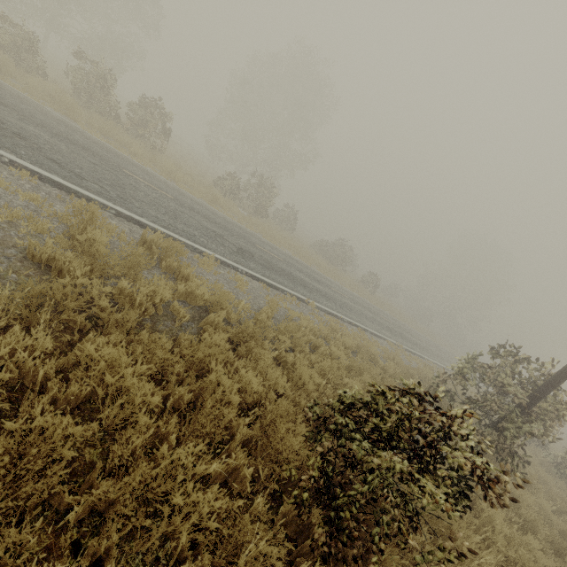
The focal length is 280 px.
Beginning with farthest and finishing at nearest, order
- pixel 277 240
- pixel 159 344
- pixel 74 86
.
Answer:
pixel 277 240 > pixel 74 86 > pixel 159 344

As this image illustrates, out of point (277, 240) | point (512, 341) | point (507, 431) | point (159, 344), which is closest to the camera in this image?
point (159, 344)

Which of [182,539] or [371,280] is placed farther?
[371,280]

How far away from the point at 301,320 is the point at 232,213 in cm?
1382

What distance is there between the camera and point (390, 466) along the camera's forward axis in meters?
2.61

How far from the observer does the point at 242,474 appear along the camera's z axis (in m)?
3.06

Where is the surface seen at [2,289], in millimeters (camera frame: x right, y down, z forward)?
(-3296, 67, 3322)

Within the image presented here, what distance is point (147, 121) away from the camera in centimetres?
1714

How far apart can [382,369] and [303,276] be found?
599cm

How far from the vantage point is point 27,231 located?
428 cm

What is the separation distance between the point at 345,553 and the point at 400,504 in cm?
119

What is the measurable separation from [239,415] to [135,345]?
1774 millimetres

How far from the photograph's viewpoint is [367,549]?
8.43 ft

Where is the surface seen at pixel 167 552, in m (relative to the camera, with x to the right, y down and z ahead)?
(-0.92, 2.14, 2.26)

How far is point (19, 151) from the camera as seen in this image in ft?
19.4

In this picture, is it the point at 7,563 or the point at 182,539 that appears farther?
the point at 182,539

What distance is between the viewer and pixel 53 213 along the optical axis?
510 centimetres

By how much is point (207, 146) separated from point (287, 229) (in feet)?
59.0

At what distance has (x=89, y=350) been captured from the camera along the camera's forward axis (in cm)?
270

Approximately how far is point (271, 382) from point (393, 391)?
213 cm

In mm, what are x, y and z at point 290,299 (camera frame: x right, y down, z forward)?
(233, 545, 9961)

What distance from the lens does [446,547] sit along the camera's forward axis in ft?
8.82

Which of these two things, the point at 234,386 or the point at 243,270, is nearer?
the point at 234,386
